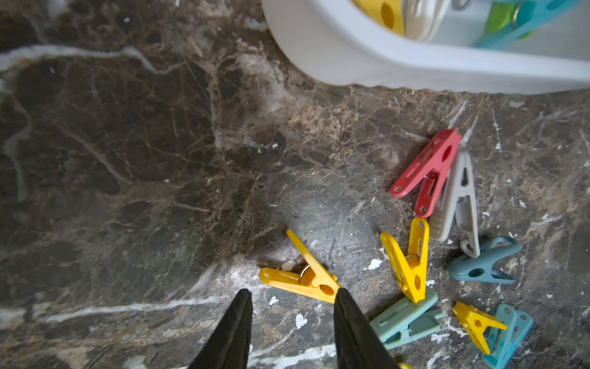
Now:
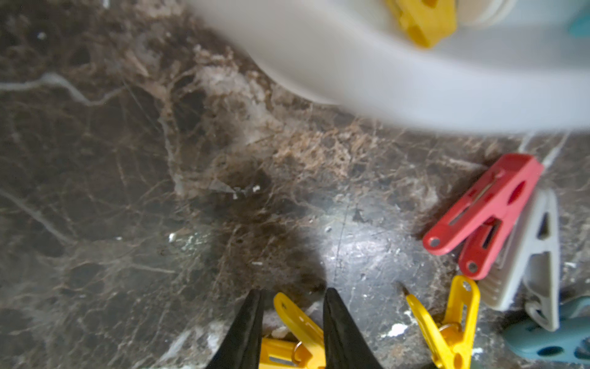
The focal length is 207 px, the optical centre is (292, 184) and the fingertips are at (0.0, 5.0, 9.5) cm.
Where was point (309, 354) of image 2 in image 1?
[314, 274]
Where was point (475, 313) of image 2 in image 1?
[426, 243]
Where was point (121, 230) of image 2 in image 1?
[169, 174]
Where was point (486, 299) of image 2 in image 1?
[434, 234]
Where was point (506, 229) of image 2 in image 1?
[442, 179]
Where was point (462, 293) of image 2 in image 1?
[418, 230]
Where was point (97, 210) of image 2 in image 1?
[152, 156]
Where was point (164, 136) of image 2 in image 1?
[210, 101]
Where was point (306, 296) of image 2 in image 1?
[309, 234]
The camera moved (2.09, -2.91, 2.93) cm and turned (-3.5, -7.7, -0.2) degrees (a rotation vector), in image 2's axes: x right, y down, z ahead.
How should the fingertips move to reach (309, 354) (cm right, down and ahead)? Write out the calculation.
In image 1: (314, 274)
Lens distortion: small
With the camera's turn undone = (314, 274) rotated by (3.5, 7.7, 0.2) degrees = (342, 261)
Parallax in y = 261 - 354 = -93 px
Pixels from centre = 261 - 184 = 77 px
Depth = (focal length * move down - pixels from centre * move ahead) / parallax = (207 * (-2.91) - 77 * 2.93) / (-93) = (-602.37 - 225.61) / (-93) = -827.98 / (-93) = 8.9 cm
Right of the camera: about 0.8 cm
Down from the camera: about 6.9 cm
Offset = (right, down, depth) - fingertips = (0.8, 6.9, 8.9) - (0.0, 5.0, 9.5) = (0.8, 1.9, -0.6) cm
If I closed now, would that point be between the fingertips? maybe
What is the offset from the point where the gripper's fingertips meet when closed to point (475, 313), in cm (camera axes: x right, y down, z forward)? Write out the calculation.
In image 1: (426, 243)
Lens distortion: small
With the camera's turn undone = (426, 243) rotated by (3.5, 7.7, 0.2) degrees = (467, 235)
Parallax in y = 235 - 313 = -78 px
Pixels from centre = 235 - 184 = 51 px
Depth = (focal length * move down - pixels from centre * move ahead) / parallax = (207 * (-2.91) - 51 * 2.93) / (-78) = (-602.37 - 149.43) / (-78) = -751.8 / (-78) = 9.6 cm
Right of the camera: about 8.6 cm
Down from the camera: about 5.7 cm
Offset = (right, down, depth) - fingertips = (8.6, 5.7, 9.6) - (0.0, 5.0, 9.5) = (8.6, 0.7, 0.1) cm
If I closed now, would that point be between the fingertips? no
